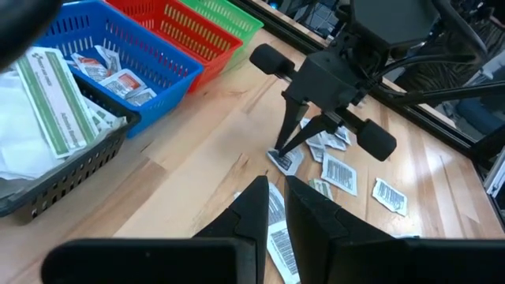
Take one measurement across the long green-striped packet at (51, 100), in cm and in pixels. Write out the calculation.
Actual size ~ 3.5 cm
Opposite edges: (33, 109), (78, 89)
Size in the image = sqrt((78 - 33)**2 + (109 - 89)**2) = 49 px
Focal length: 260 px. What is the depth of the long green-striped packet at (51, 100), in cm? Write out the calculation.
Depth = focal length * actual size / size in the image = 260 * 3.5 / 49 = 18.6 cm
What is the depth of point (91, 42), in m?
0.30
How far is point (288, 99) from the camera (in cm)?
28.5
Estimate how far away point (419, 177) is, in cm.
44.3
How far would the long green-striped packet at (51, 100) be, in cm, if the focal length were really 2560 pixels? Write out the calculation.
Depth = focal length * actual size / size in the image = 2560 * 3.5 / 49 = 182.9 cm
